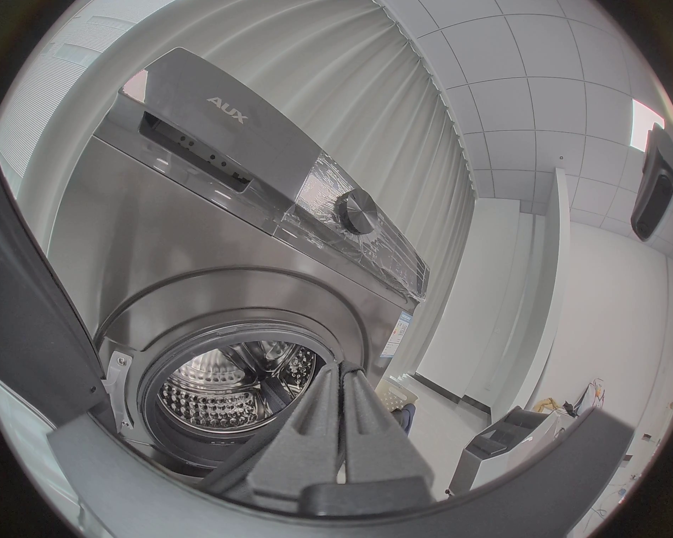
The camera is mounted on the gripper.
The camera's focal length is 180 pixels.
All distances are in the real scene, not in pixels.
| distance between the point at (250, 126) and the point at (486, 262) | 281.4 cm |
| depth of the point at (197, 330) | 15.5 cm |
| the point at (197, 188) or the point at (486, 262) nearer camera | the point at (197, 188) |
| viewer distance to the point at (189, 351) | 14.8 cm |
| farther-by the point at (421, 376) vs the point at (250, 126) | 187.0 cm |
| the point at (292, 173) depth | 16.8 cm |
